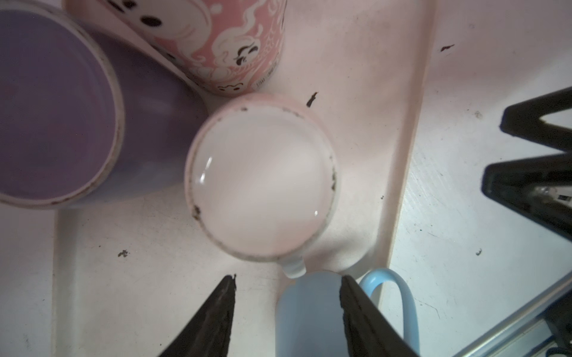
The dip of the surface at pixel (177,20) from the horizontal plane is 89°.
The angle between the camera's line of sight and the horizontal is 82°.
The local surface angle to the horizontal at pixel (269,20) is 89°.
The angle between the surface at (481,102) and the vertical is 90°.
